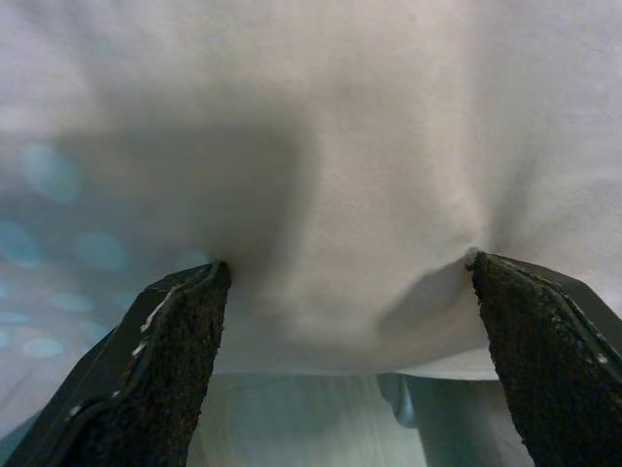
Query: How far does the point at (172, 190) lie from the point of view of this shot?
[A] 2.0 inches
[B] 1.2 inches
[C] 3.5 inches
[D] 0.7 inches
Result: C
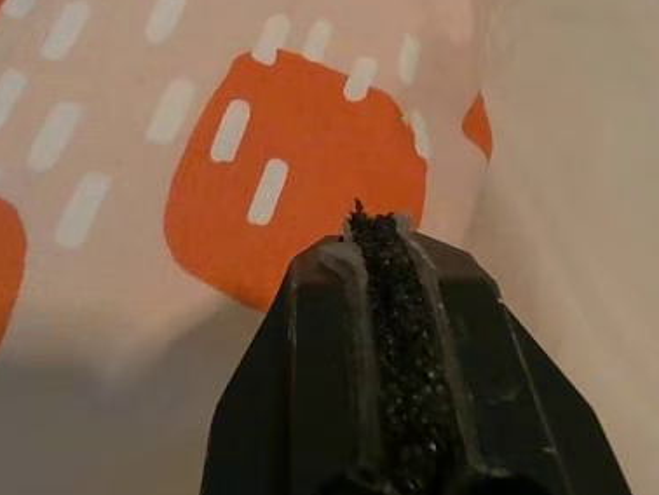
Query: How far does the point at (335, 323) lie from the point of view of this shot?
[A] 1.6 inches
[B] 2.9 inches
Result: B
